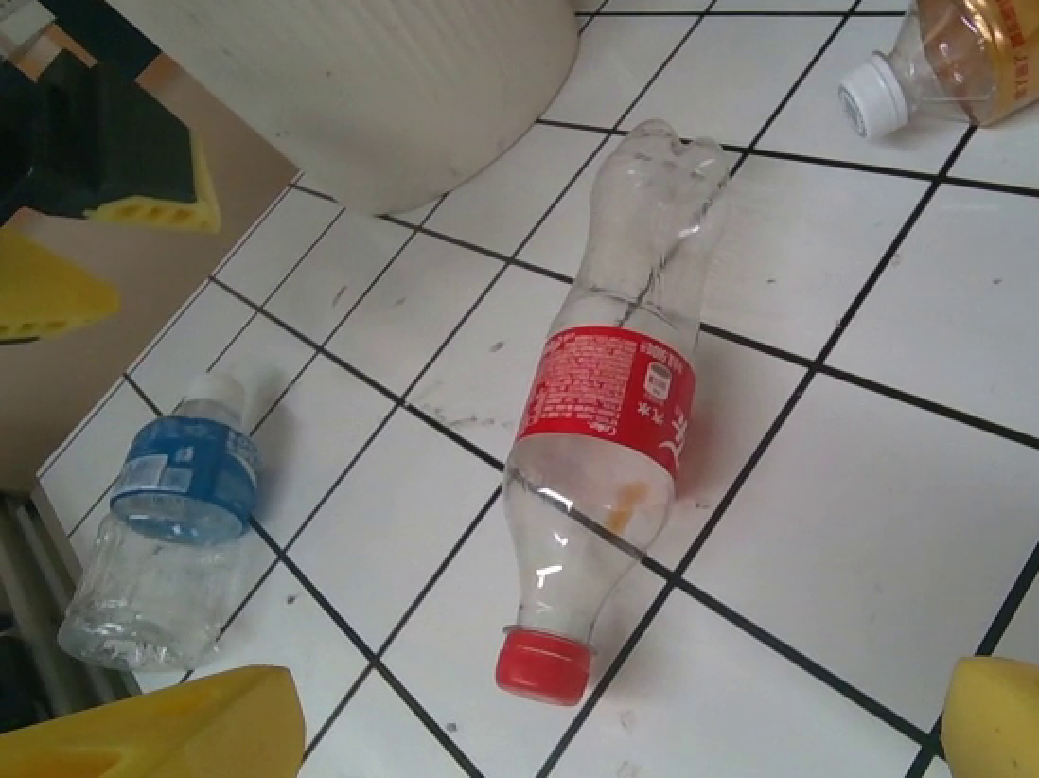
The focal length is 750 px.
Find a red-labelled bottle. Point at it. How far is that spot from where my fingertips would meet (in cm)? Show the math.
Where the fingertips would meet: pixel (621, 702), depth: about 9.3 cm
Red-labelled bottle: pixel (606, 477), depth: about 25.6 cm
Forward = object depth - fingertip depth = 25.6 - 9.3 = 16.3 cm
Right of the fingertips: about -0.2 cm
Down from the fingertips: about -1.7 cm
Distance = sqrt(forward^2 + right^2 + down^2) = sqrt(16.3^2 + (-0.2)^2 + (-1.7)^2) = 16.4 cm
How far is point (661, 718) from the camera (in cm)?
25.3
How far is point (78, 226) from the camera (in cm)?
59.0
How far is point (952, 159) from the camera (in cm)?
31.3
